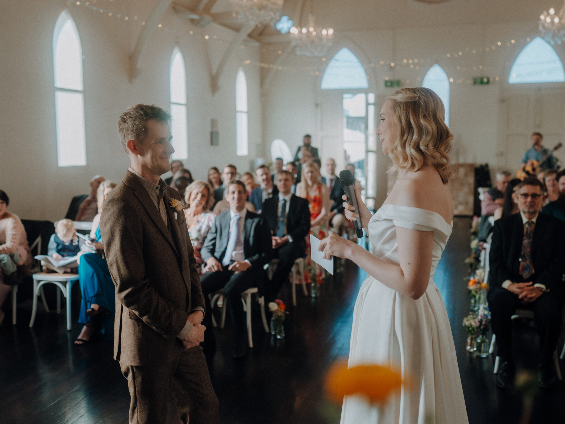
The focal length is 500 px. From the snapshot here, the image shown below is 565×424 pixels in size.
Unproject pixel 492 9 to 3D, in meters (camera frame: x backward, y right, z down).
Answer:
(-11.57, 4.82, -4.64)

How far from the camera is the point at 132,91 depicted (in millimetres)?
8496

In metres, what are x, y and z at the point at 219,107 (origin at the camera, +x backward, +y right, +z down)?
(-11.41, -1.44, -2.38)

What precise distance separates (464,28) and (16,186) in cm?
1021

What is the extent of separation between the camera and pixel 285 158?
43.3 ft

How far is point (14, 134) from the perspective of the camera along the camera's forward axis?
6167 mm

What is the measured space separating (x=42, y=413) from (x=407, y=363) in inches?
94.0

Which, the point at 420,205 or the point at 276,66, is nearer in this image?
the point at 420,205

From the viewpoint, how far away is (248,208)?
5746 mm

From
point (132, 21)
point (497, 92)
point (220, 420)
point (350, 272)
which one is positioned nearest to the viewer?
point (220, 420)

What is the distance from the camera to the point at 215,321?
4.77 m

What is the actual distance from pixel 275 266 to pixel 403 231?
381 centimetres

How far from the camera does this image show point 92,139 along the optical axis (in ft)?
24.8

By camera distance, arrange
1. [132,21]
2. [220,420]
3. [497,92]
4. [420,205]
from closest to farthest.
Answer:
1. [420,205]
2. [220,420]
3. [132,21]
4. [497,92]

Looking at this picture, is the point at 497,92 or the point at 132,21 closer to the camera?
the point at 132,21

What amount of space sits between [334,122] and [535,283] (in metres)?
9.86

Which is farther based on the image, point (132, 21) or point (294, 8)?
point (294, 8)

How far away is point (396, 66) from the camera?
12281 mm

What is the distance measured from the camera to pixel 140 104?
1.88 meters

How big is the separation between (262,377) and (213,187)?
492 centimetres

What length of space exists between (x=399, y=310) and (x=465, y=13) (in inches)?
468

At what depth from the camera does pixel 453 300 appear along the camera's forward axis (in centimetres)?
530

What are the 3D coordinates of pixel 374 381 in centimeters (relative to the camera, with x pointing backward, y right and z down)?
(-72, 13, 24)
